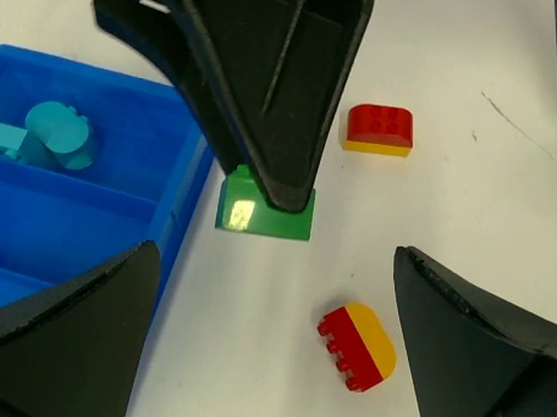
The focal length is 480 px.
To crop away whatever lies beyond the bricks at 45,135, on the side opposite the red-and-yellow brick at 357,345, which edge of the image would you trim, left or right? Left.
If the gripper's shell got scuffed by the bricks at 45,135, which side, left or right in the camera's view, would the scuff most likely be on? Left.
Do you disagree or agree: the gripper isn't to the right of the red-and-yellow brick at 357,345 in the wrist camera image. Agree.
